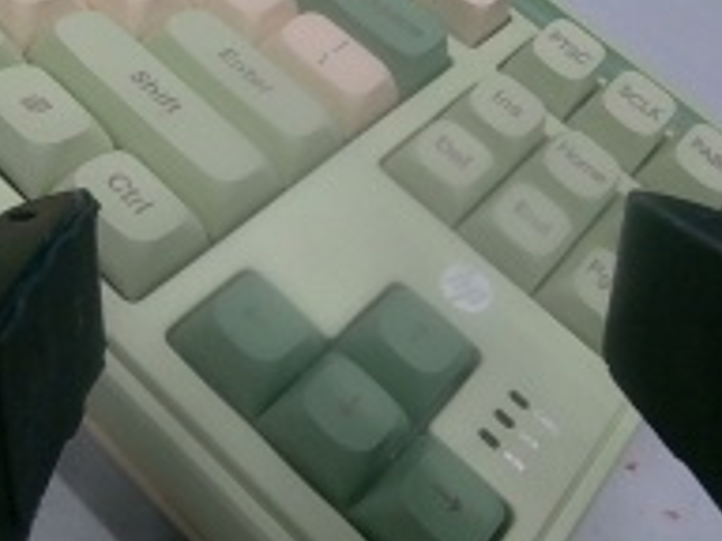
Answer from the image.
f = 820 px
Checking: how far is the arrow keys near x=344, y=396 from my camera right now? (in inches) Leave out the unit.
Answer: 4.9
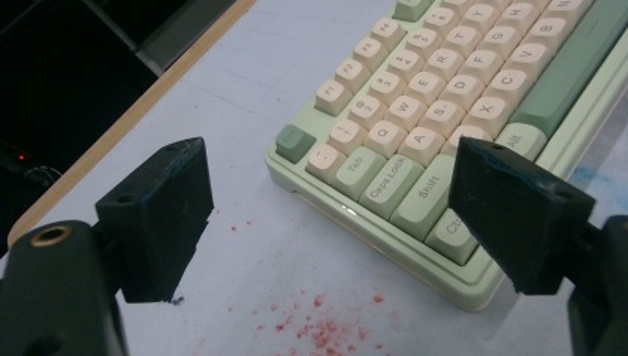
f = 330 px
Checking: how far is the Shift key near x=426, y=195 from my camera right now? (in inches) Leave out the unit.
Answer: 5.7
